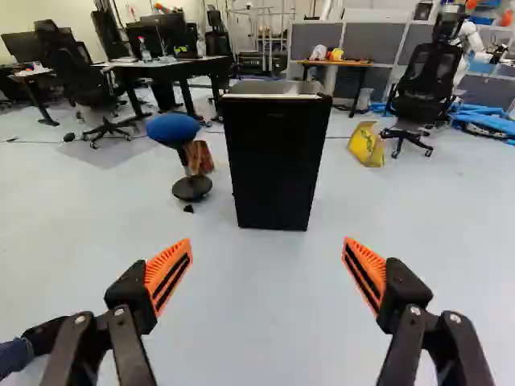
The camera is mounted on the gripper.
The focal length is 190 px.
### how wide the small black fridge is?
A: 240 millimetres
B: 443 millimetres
B

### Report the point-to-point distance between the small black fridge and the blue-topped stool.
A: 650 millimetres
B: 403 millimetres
A

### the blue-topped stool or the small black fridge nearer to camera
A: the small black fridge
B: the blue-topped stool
A

